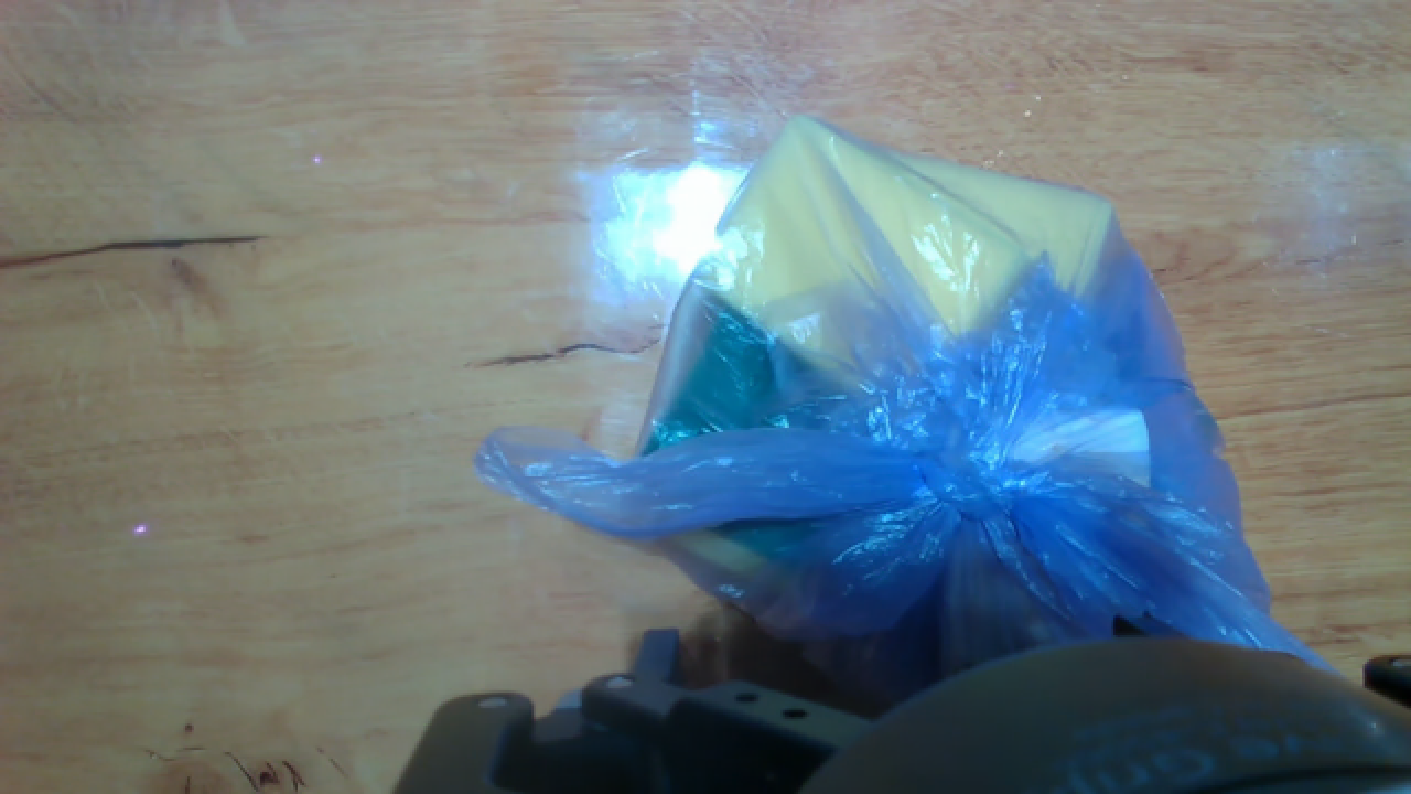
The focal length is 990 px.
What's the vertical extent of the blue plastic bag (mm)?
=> 172 millimeters
